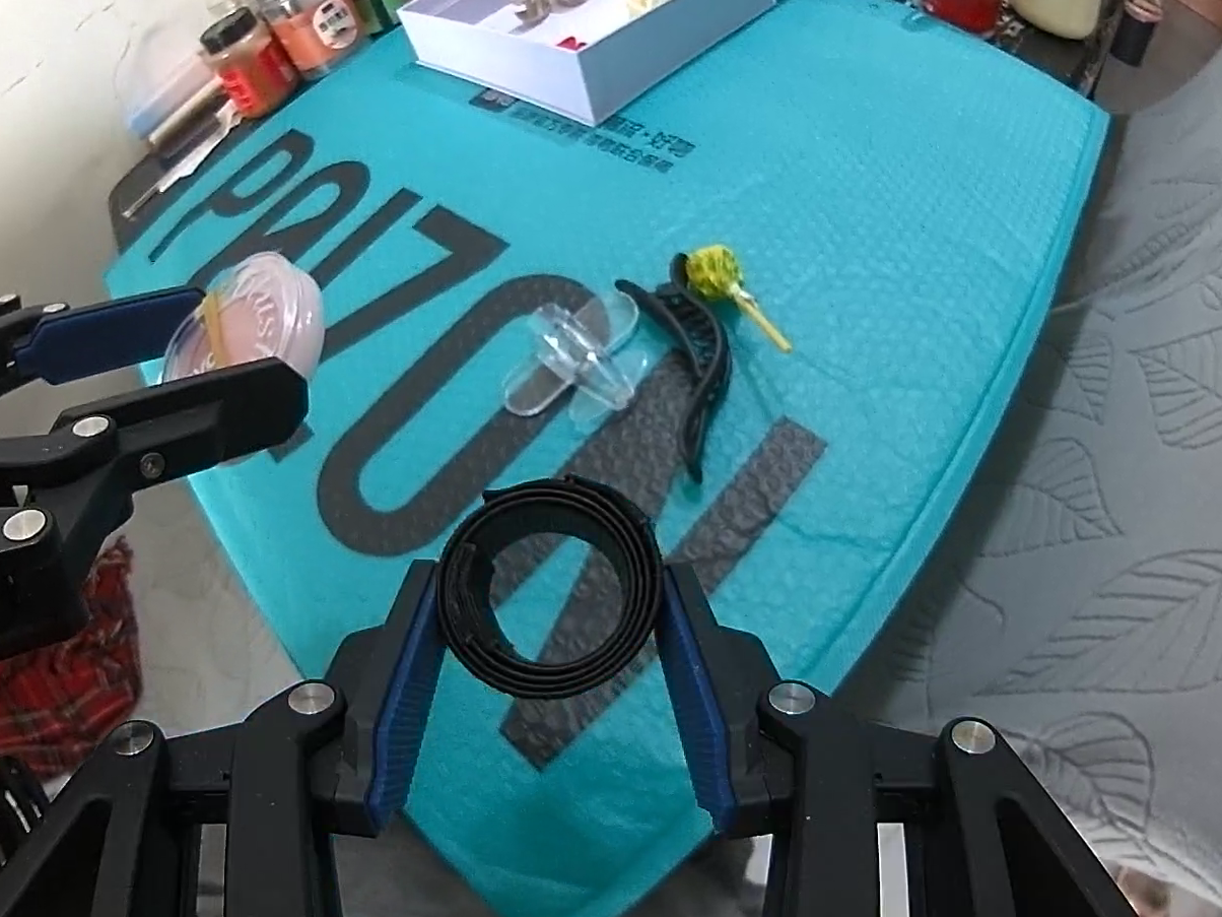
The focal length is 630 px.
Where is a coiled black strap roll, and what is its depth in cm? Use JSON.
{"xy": [567, 506], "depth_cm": 11.6}
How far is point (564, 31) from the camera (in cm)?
45.3
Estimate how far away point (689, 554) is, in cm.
23.7
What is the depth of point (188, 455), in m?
0.101
